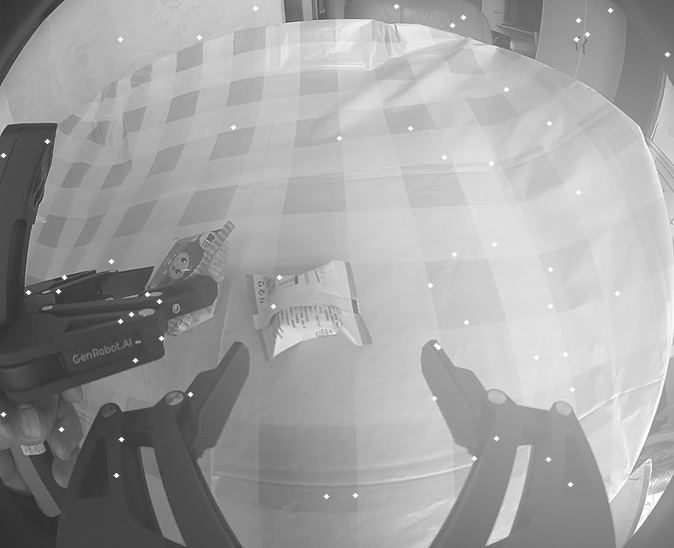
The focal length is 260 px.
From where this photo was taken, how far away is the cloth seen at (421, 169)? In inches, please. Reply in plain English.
The camera sees the cloth seen at (421, 169) at a depth of 9.2 inches.
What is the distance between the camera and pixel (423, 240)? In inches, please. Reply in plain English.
Pixel (423, 240) is at a depth of 7.8 inches.
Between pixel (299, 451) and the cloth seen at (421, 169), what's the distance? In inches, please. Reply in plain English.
The distance separating pixel (299, 451) and the cloth seen at (421, 169) is roughly 10.1 inches.
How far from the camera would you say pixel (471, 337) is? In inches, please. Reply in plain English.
The photo places pixel (471, 337) at a depth of 6.1 inches.
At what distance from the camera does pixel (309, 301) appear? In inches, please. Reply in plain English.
The distance between the lens and pixel (309, 301) is 5.6 inches.
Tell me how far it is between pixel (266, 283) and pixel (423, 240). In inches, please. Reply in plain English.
The distance of pixel (266, 283) from pixel (423, 240) is about 4.9 inches.
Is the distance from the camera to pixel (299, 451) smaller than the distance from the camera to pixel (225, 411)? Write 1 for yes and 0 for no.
0
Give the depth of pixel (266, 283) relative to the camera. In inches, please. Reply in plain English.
Pixel (266, 283) is at a depth of 6.5 inches.
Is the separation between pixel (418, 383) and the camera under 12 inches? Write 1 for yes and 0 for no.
1
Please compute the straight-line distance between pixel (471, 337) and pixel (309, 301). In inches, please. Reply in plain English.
The Euclidean distance from pixel (471, 337) to pixel (309, 301) measures 4.3 inches.
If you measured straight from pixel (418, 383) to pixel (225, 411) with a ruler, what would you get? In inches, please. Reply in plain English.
The straight-line distance between pixel (418, 383) and pixel (225, 411) is 4.3 inches.
